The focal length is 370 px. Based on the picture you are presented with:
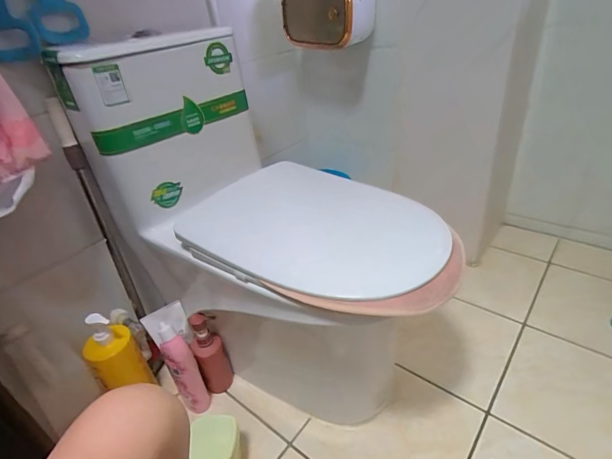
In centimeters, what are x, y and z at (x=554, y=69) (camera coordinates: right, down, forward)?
(76.5, -49.3, 112.4)

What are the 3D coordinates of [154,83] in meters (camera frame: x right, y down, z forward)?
(-0.308, -0.298, 0.745)

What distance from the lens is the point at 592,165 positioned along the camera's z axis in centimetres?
123.2

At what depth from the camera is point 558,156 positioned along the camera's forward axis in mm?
1262

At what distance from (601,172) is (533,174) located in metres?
0.196

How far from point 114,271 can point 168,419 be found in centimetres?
62.4

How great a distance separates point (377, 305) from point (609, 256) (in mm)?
1158

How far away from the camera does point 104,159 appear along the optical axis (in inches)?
28.89

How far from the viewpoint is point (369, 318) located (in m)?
0.528

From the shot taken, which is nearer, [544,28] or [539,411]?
[539,411]

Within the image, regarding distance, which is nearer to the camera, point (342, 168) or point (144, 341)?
point (144, 341)

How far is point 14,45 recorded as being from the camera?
0.614m

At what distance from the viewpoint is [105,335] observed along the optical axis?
0.772 metres

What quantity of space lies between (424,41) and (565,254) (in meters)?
0.851

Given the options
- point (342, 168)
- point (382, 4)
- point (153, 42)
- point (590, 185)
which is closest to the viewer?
point (153, 42)

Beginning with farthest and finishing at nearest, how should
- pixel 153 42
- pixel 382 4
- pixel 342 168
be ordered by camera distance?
pixel 342 168 → pixel 382 4 → pixel 153 42

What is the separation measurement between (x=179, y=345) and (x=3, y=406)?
1.313ft

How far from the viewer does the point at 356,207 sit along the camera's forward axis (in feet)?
2.612

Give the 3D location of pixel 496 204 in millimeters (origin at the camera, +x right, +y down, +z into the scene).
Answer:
(728, -96, 1399)

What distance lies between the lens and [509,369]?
897 mm

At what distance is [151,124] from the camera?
70.5 centimetres

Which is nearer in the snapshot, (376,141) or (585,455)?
(585,455)

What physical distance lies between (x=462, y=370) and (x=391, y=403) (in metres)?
0.214
